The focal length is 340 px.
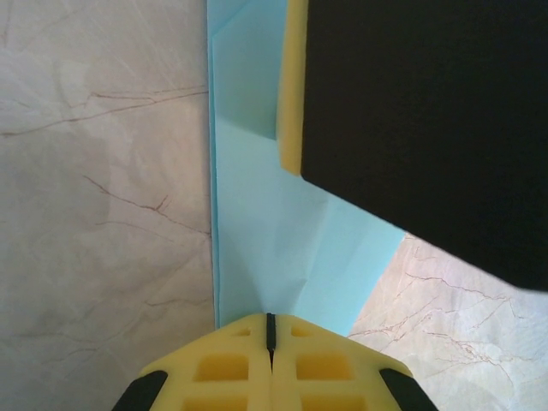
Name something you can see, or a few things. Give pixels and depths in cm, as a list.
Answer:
- blue paper (274,232): 9.7 cm

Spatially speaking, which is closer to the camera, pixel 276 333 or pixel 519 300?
pixel 276 333

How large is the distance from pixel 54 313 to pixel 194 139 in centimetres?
4.8

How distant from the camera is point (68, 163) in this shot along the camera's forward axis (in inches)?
2.64

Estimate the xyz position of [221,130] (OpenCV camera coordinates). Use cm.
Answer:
(-1.2, -1.9, 8.5)

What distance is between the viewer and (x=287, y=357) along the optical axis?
6.7cm

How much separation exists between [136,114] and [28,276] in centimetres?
3.9

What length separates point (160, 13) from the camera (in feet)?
0.248

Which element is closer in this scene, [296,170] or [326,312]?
[296,170]

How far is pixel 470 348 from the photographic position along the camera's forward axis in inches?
6.65

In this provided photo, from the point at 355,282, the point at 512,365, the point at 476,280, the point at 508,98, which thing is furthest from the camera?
the point at 512,365

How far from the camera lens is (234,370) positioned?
0.071 meters

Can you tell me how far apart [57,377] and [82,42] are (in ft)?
0.225

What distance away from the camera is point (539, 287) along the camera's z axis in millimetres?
34

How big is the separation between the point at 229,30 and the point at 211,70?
0.040ft

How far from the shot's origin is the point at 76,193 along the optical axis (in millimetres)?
68

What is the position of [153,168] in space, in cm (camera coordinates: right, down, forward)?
(-2.6, -0.9, 7.7)

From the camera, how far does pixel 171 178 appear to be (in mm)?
79
